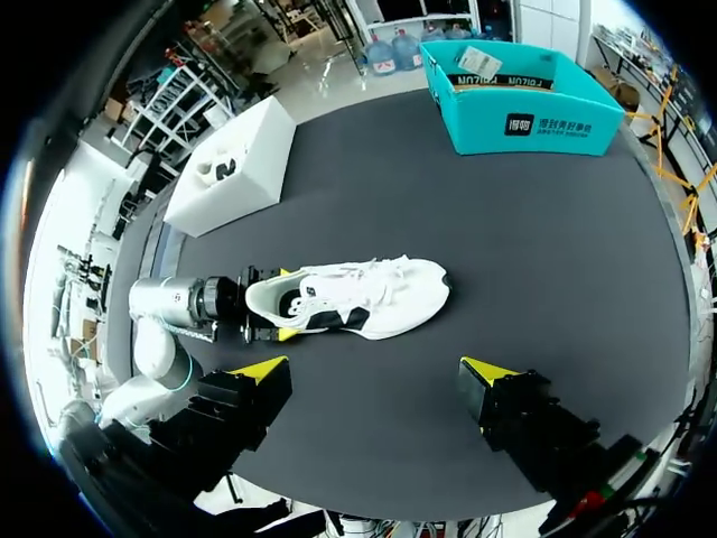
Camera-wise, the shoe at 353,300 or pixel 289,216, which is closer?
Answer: shoe at 353,300
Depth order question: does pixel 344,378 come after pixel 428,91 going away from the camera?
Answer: no
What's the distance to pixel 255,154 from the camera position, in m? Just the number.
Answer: 0.408
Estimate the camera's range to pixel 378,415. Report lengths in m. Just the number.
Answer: 0.324
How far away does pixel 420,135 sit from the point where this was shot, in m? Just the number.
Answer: 0.444
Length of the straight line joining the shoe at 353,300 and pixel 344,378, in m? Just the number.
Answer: 0.147
